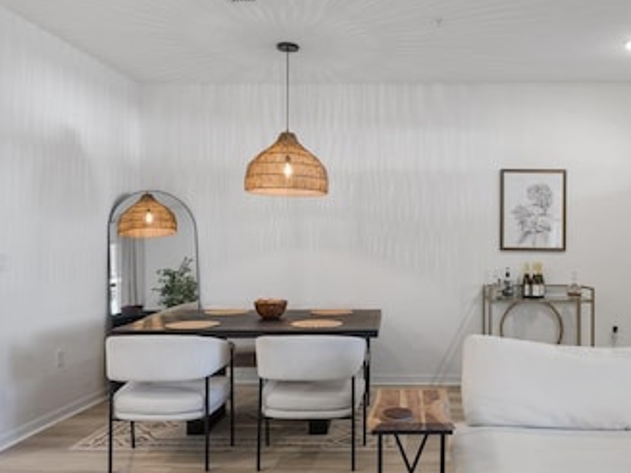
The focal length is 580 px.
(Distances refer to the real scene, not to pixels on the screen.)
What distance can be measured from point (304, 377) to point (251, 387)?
2.14 metres

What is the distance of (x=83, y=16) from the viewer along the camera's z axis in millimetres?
4110

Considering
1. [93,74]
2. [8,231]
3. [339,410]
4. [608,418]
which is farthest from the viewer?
[93,74]

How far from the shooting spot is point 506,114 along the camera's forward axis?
5.22 meters

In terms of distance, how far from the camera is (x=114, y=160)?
537cm

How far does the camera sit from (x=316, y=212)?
5522 mm

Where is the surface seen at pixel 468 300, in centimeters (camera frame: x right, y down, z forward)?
(143, 60, 524)

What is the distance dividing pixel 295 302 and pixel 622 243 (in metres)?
3.10

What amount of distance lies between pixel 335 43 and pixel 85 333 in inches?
117

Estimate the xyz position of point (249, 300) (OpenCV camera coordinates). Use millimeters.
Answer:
(-585, 609, 5634)

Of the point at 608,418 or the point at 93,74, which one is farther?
the point at 93,74

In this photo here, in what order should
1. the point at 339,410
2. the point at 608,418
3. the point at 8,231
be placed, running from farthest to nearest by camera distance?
the point at 8,231 → the point at 339,410 → the point at 608,418

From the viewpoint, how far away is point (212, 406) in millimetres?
3535

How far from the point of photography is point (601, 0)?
130 inches

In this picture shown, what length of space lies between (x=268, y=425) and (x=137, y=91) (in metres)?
3.45

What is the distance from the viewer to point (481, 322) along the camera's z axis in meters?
5.20

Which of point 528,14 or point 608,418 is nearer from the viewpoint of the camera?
point 608,418

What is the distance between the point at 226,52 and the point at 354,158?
1.46m

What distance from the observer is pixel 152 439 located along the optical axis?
4009 mm

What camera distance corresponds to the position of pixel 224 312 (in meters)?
4.54

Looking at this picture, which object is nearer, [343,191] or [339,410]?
[339,410]

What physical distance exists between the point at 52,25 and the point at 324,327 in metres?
2.77

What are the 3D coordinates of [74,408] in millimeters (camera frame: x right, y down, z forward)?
(-1771, 1302, 4731)
